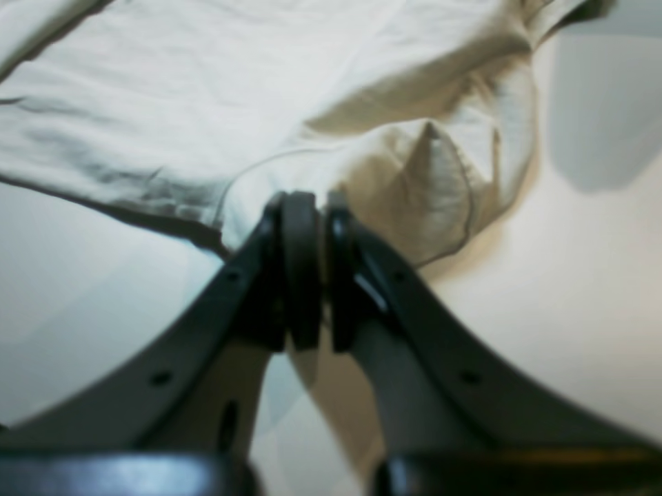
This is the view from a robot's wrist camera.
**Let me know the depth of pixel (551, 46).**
About 32.1 centimetres.

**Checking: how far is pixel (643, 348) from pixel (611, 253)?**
About 6.2 centimetres.

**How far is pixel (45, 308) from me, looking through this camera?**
About 21.3 centimetres.

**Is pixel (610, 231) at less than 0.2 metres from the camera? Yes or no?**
No.

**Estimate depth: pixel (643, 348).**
About 23.8 centimetres.

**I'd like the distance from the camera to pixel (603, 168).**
About 28.2 centimetres.

